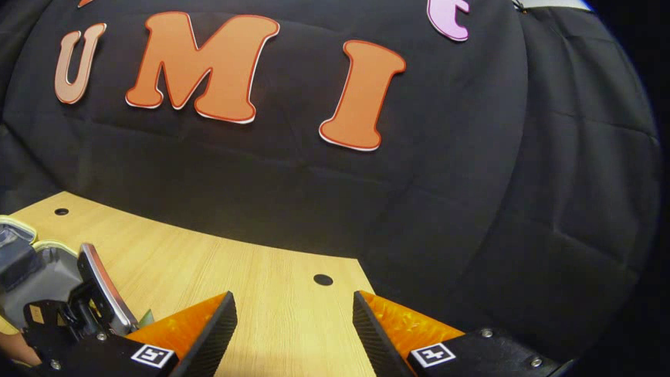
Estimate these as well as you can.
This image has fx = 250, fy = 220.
How far does the spot at [342, 126] lie from the point of view of this shot (mm)? A rough figure will do.
about 563 mm
what is distance of the spot at [368, 120] to the camera
Use mm. A rough figure will do.
about 567 mm
Could you tell me how far apart the spot at [327, 150] and the spot at [221, 337] really are (mm)? A rough figure will do.
about 522 mm
What's the z-distance of the spot at [221, 337] from the camera (mm)? A rough figure will do.
about 100 mm
What distance is there between the spot at [368, 120] and the spot at [302, 57] (mm)? A rough figure will do.
about 226 mm
Does the camera see the spot at [302, 57] at a greater distance than the spot at [209, 250]? True or false?
false
How far away from the viewer does the spot at [379, 271] sit (mm)? A rough figure will do.
about 770 mm
